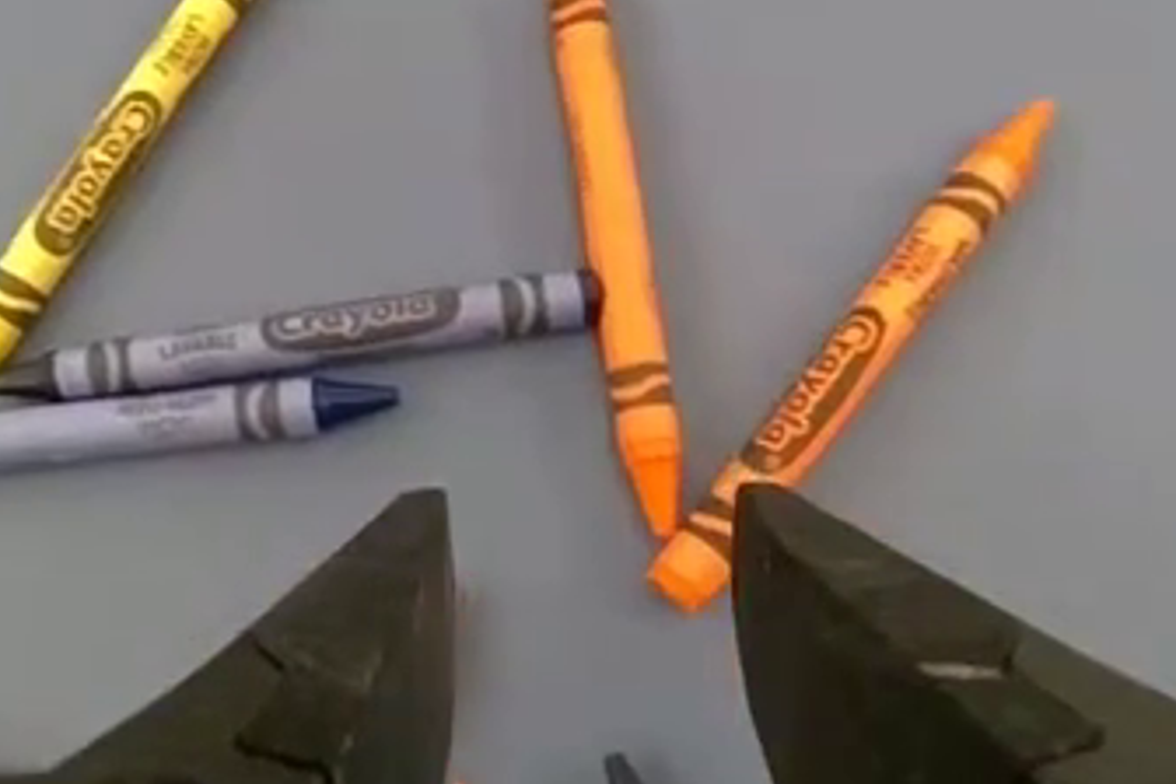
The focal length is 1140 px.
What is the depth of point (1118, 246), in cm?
16.7
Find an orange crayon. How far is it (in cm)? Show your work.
Position in the image: (957, 215)
Endpoints: (671, 596), (1046, 102)
Apparent span = sqrt((1046 - 671)^2 + (596 - 102)^2) = 620 px
Physical span: about 9.1 cm
Distance from the camera = focal length * physical span / apparent span = 1140 * 9.1 / 620 = 16.7 cm
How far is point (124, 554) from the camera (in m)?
0.163
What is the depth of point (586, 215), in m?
0.169
